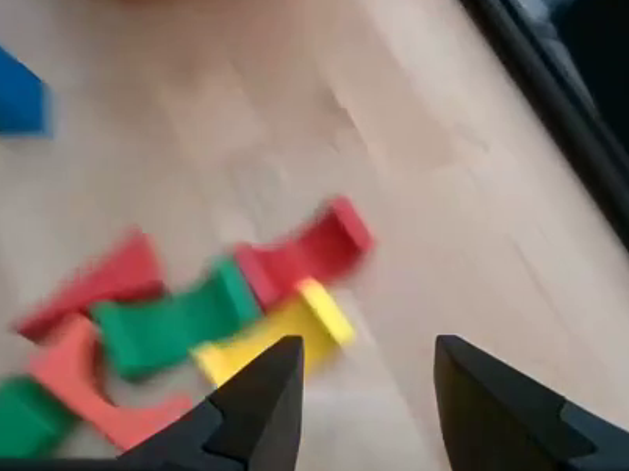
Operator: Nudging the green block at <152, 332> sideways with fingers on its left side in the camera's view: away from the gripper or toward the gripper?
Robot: Toward the gripper
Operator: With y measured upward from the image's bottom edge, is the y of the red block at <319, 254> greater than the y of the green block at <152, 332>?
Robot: Yes
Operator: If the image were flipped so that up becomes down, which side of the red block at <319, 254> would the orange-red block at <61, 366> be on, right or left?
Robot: Left
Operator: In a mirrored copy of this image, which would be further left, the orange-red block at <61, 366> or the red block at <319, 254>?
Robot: The red block
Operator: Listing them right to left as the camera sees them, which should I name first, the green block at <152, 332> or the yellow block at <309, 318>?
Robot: The yellow block
